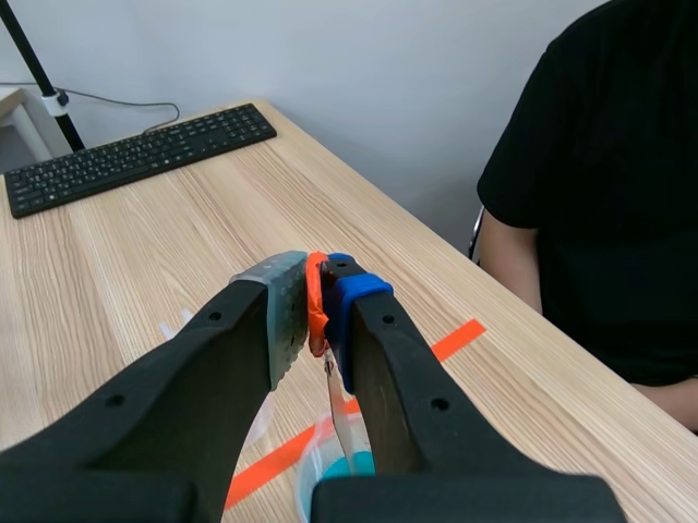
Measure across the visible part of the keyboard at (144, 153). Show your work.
Real span ≈ 41.6 cm
Endpoints: (7, 197), (263, 116)
Span in pixels = √((263 − 7)² + (197 − 116)²) = 269 px
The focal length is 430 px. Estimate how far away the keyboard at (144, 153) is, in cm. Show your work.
Depth = focal length × real span / span in pixels = 430 × 41.6 / 269 = 66.5 cm
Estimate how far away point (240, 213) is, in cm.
61.1
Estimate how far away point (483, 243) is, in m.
0.67
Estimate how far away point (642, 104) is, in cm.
43.5
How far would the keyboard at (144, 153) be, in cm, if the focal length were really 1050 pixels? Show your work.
Depth = focal length × real span / span in pixels = 1050 × 41.6 / 269 = 162.4 cm
